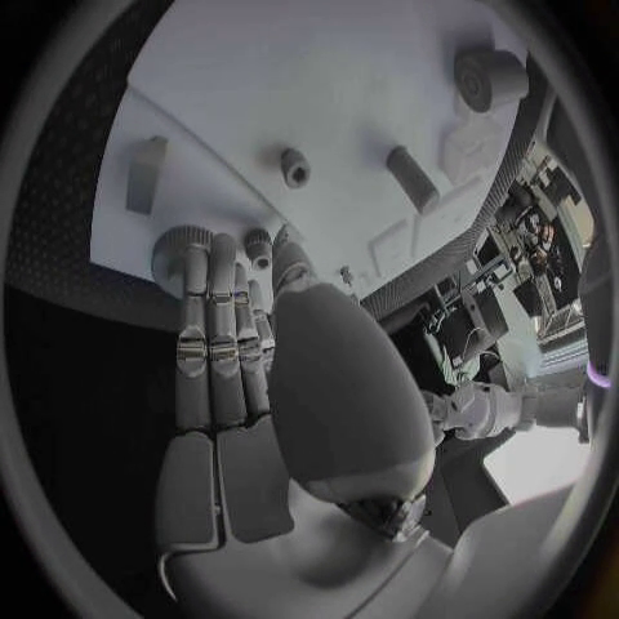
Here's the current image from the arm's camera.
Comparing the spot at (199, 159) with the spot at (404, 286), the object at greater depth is the spot at (404, 286).
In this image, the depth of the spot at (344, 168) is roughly nine centimetres.
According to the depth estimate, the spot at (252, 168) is seven centimetres from the camera.
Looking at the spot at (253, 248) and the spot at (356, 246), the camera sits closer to the spot at (253, 248).
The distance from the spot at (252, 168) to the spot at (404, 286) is forty-five centimetres.
